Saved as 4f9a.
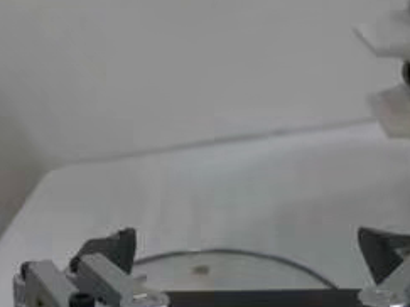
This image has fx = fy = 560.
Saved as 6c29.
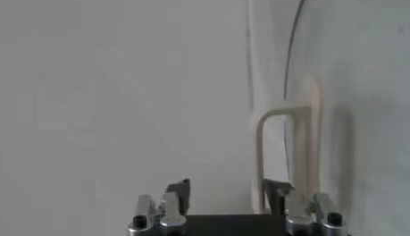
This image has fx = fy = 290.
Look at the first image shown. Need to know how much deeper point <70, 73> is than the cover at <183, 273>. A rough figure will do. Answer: 0.23 m
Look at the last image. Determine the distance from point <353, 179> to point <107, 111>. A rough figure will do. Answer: 0.50 m
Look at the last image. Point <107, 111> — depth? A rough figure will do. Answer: 0.60 m
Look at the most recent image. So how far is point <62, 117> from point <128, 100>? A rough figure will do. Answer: 0.14 m
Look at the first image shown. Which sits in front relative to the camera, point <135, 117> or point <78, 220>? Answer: point <78, 220>
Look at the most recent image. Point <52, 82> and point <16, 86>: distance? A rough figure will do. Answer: 0.07 m
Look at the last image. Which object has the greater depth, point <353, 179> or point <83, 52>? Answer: point <83, 52>
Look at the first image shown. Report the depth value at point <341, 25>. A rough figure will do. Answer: 0.69 m
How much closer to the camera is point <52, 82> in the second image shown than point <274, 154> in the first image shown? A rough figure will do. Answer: 0.10 m
